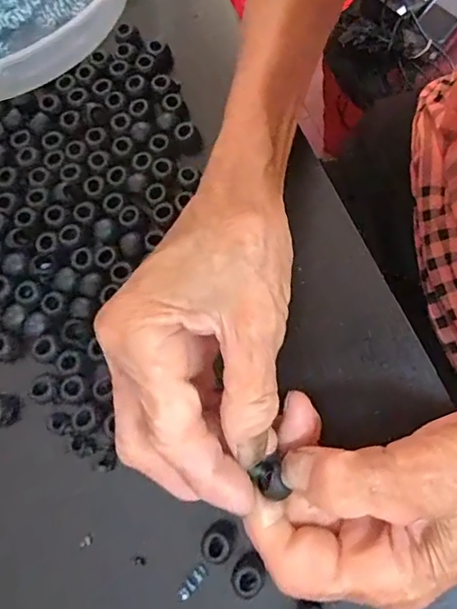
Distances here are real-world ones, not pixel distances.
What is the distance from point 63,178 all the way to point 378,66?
0.579 m

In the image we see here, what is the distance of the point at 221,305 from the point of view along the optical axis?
0.642ft

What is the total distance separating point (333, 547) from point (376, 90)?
681 mm

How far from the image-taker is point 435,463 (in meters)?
0.189

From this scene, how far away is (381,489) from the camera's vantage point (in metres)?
0.192

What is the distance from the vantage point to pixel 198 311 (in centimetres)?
19.7

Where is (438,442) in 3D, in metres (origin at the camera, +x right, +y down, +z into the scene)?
(0.081, 0.052, 0.197)

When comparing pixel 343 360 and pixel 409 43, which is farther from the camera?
pixel 409 43

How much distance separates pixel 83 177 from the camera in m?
0.308

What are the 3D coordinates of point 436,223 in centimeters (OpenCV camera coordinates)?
(15.5, -5.9, 35.6)

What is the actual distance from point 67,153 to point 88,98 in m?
0.038

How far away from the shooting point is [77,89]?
0.321 m

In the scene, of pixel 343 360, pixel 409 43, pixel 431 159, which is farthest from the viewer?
pixel 409 43

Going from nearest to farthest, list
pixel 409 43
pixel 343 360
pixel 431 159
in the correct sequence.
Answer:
1. pixel 343 360
2. pixel 431 159
3. pixel 409 43

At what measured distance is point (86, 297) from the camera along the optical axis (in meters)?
0.296

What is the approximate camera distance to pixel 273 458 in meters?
0.223

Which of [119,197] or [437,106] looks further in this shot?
[437,106]

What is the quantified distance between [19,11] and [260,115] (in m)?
0.214

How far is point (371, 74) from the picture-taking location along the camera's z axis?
0.708m

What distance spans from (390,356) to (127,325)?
0.154 metres

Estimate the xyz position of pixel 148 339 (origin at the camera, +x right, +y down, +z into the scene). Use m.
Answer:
(-0.026, 0.011, 0.195)

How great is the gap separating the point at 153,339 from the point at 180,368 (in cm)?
1.5

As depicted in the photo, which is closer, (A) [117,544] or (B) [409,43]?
(A) [117,544]
